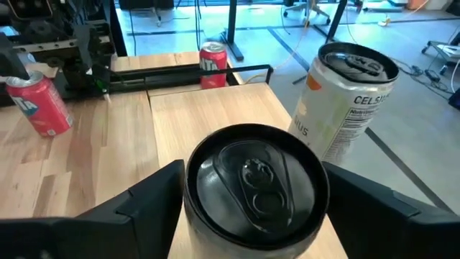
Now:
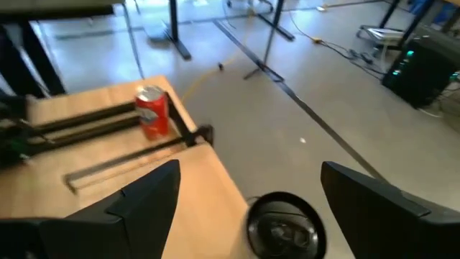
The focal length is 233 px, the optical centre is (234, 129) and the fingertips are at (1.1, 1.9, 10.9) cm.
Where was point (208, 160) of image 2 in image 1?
[263, 93]
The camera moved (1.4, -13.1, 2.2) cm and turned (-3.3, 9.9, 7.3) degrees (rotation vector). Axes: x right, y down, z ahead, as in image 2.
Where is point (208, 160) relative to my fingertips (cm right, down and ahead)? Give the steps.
Same point in image 1: (263, 93)
Lens distortion: small
Corrected for the turn = (263, 93) rotated by (3.3, -9.9, -7.3) degrees = (217, 78)
Disparity in y = 78 − 160 = -82 px
Pixels from centre = 78 − 129 = -51 px
Depth = (focal length × move down − pixels from centre × move ahead) / disparity = (233 × (-13.1) − (-51) × 2.2) / (-82) = (-3052.3 − (-112.2)) / (-82) = -2940.1 / (-82) = 35.9 cm
Right of the camera = (x − centre x) × depth / focal length = (208 − 234) × 35.9 / 233 = -4.0 cm
Down from the camera = (y − centre y) × depth / focal length = (160 − 129) × 35.9 / 233 = 4.8 cm
Offset = (right, down, depth) − fingertips = (-4.0, 4.8, 35.9) − (1.1, 1.9, 10.9) = (-5.1, 2.9, 25.0) cm
Between the fingers? no
